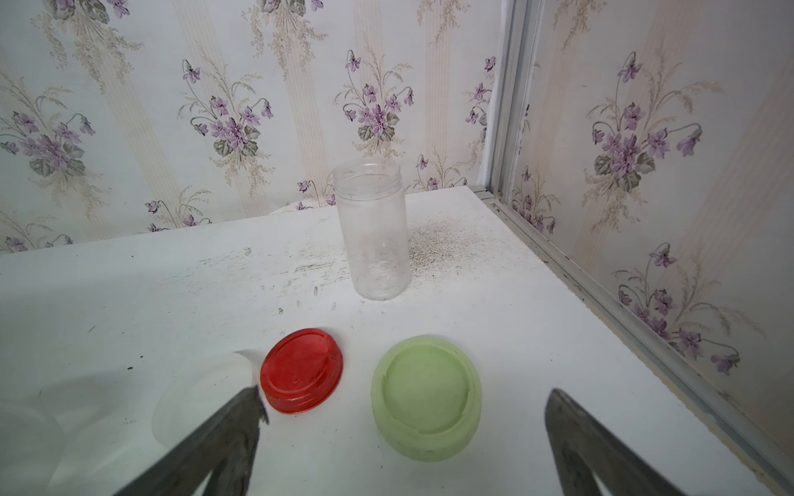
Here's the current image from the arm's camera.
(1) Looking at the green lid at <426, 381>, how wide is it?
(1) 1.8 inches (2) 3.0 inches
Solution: (2)
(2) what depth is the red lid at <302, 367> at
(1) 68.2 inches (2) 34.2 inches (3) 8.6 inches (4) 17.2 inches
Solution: (3)
